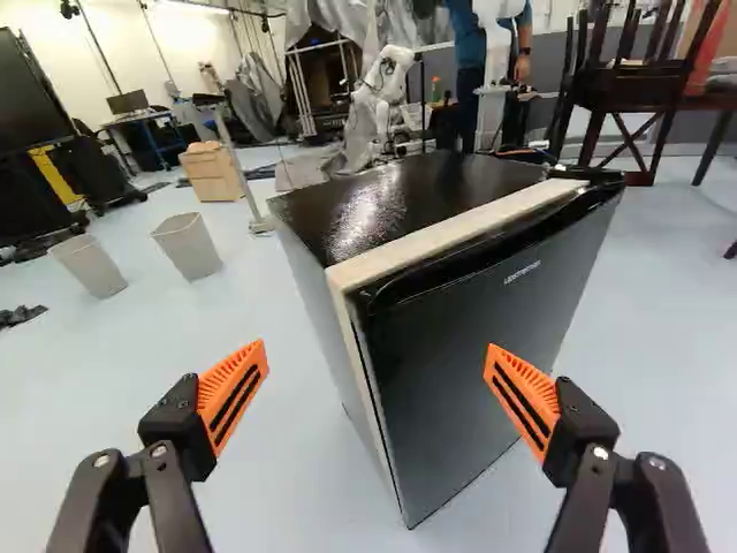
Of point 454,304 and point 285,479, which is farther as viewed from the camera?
point 285,479

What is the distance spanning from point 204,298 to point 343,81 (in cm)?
455.3

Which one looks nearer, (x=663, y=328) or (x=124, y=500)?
(x=124, y=500)

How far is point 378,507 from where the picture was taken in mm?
792

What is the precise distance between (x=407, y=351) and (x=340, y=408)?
83.5cm

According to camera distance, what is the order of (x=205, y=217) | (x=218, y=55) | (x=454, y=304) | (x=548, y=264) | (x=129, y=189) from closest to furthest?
(x=454, y=304) → (x=548, y=264) → (x=205, y=217) → (x=129, y=189) → (x=218, y=55)

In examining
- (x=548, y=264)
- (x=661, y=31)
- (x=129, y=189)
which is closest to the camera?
(x=548, y=264)

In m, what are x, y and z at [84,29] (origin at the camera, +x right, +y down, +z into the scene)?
(-5.177, -4.558, 4.415)

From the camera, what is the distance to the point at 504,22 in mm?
1382

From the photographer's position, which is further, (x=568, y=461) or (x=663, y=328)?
(x=663, y=328)

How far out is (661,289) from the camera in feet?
4.363

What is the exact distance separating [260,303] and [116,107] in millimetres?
6377

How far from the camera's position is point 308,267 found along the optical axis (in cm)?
40.3

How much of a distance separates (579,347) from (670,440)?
39.2cm

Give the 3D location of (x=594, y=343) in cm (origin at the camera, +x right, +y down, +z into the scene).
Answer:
(89.3, 22.8, 113.6)

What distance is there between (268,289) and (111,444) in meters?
0.994

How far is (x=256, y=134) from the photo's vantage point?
6.331m

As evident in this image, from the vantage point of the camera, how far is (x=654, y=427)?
857 millimetres

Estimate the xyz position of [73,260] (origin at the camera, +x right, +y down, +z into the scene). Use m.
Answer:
(-2.012, -0.186, 1.748)

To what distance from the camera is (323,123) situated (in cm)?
528.9

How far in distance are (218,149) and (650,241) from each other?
3.793m

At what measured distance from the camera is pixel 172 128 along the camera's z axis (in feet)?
18.100

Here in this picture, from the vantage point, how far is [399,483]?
0.540 metres
